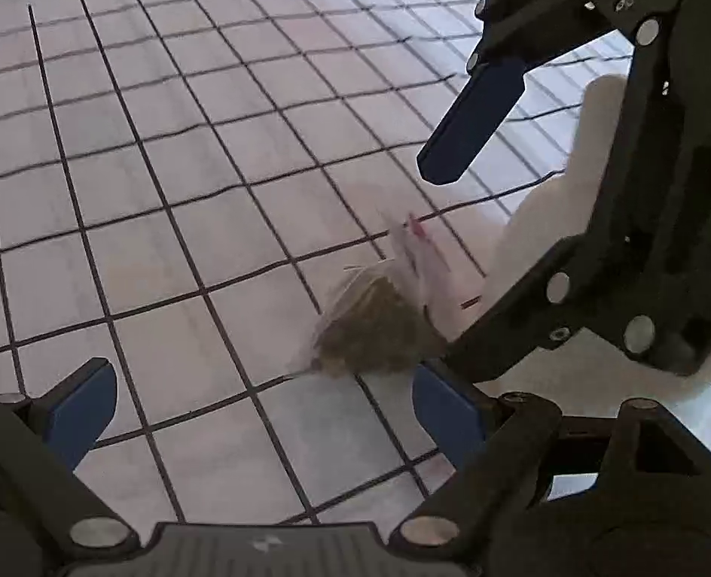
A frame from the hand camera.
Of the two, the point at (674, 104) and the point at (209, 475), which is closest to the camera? point at (674, 104)
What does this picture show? It shows black robot grippers with blue fingertips around a small bag of something brown on a white cloth with a dark grid.
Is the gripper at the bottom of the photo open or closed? It is open.
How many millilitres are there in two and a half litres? There are 2500 millilitres in two and a half litres.
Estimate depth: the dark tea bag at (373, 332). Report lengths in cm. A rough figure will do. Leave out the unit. 20
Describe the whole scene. A small see-through bag with brown contents, which looks like a tea bag, lies on a white cloth with a dark grid pattern. Black robot gripper parts with blue fingertips are at the bottom, and another black robot arm with a blue tip reaches in from the right. A rounded white object sits behind that arm.
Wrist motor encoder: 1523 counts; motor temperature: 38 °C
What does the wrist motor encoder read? The wrist motor encoder reads 1523 counts.
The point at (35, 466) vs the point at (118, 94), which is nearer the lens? point at (35, 466)
